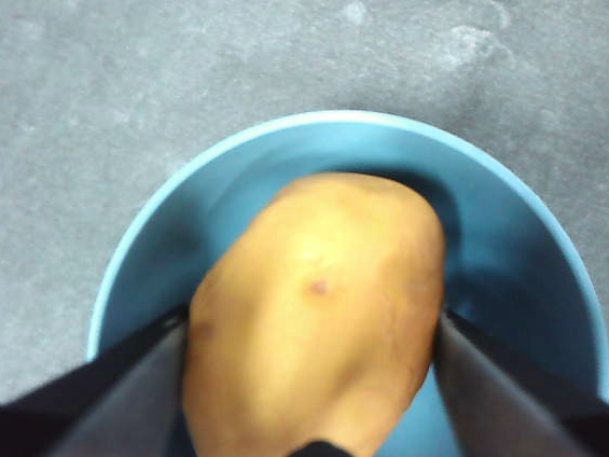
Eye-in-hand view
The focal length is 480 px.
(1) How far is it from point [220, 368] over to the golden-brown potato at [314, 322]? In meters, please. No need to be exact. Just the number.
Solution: 0.02
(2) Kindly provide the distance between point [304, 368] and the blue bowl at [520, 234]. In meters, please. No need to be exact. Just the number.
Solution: 0.07
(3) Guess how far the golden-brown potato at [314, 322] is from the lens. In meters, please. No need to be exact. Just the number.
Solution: 0.10
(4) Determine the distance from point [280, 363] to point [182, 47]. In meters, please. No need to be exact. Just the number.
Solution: 0.14
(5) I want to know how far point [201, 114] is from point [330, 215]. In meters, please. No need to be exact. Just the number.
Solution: 0.10
